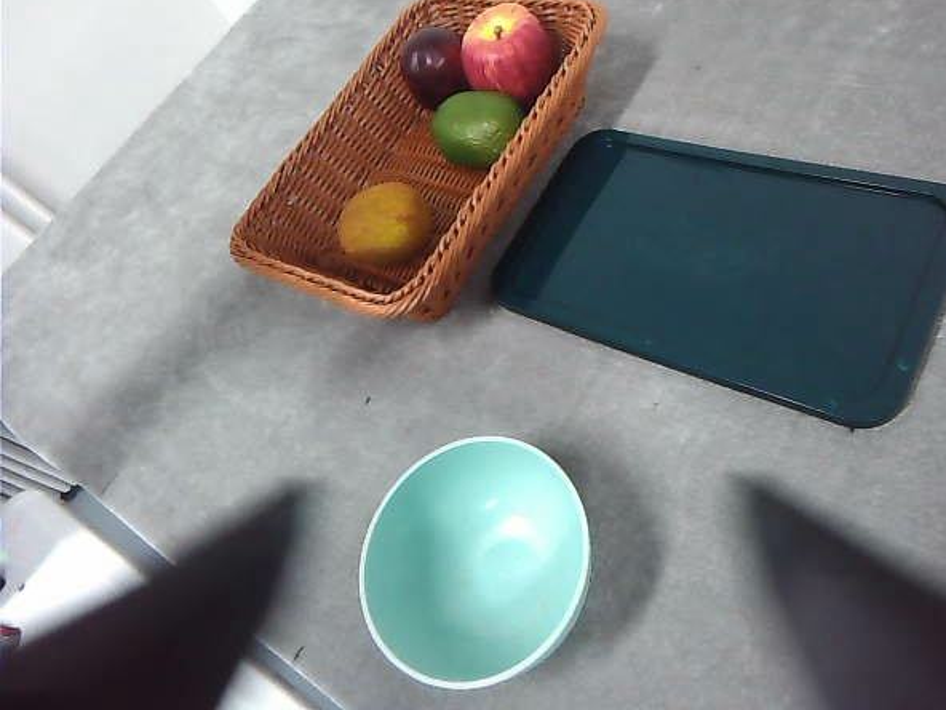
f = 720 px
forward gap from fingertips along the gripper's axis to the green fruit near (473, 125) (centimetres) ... 42.5
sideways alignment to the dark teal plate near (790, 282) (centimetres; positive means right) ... +15.7
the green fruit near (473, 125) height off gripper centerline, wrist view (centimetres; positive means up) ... +1.8
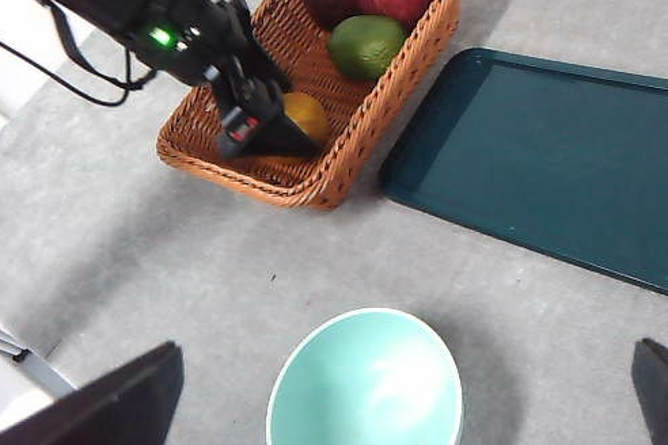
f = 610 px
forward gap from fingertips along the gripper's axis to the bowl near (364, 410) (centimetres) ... 22.7
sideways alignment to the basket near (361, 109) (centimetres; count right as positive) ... -3.5
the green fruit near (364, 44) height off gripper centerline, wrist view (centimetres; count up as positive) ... +1.8
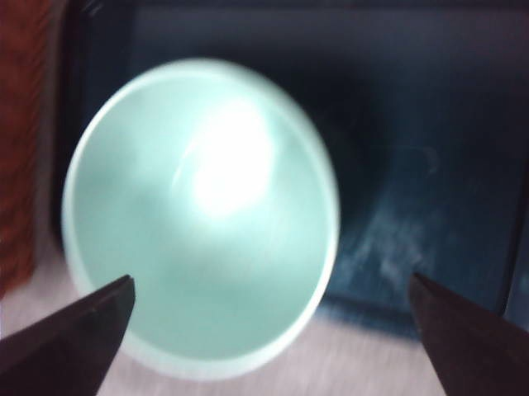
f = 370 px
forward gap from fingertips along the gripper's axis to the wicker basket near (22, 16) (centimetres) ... 12.4
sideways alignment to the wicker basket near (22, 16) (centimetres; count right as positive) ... -13.8
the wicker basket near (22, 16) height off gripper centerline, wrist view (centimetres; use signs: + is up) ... +9.1
